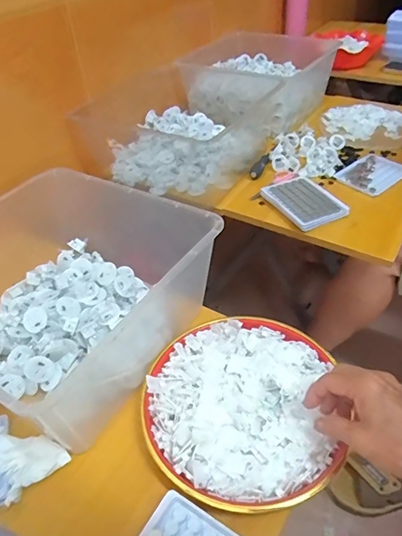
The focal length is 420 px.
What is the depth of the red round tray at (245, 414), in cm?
45.2
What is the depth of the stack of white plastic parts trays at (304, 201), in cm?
73.3
